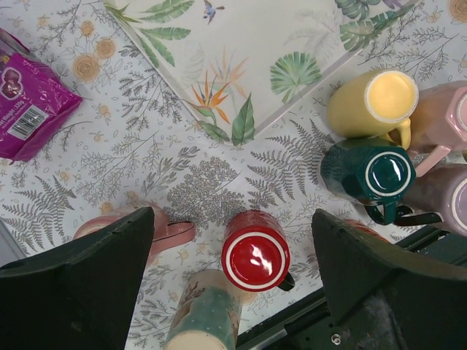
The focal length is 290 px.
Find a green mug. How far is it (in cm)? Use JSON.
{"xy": [370, 171], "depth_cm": 29.3}
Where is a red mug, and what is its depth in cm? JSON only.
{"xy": [255, 249], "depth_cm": 33.2}
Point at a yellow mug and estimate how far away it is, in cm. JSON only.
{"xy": [373, 105], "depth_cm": 29.8}
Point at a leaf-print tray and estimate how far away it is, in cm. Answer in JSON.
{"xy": [238, 60], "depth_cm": 39.5}
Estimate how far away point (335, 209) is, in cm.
41.0
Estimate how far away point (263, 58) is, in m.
0.393
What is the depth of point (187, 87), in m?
0.403
